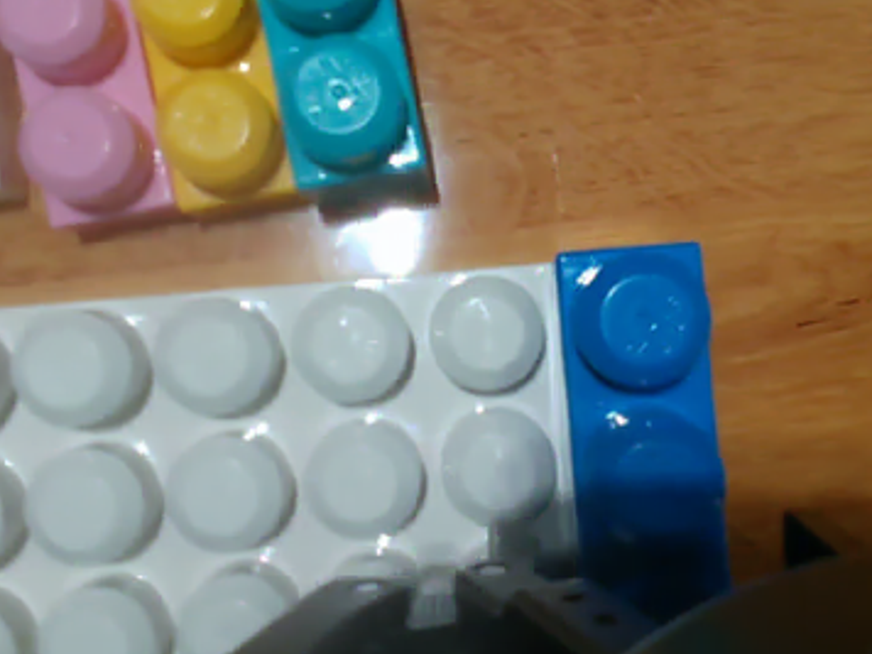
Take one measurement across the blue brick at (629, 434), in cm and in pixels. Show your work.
Real size ≈ 3.0 cm
Edges: (573, 439), (717, 427)
Apparent size = √((717 - 573)² + (439 - 427)²) = 144 px
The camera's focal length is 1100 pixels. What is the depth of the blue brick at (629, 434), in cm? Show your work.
Distance = focal length × real size / apparent size = 1100 × 3.0 / 144 = 22.9 cm
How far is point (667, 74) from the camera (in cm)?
29.6
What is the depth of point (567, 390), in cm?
23.5
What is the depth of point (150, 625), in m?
0.26
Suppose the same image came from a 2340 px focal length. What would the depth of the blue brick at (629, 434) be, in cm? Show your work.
Distance = focal length × real size / apparent size = 2340 × 3.0 / 144 = 48.8 cm
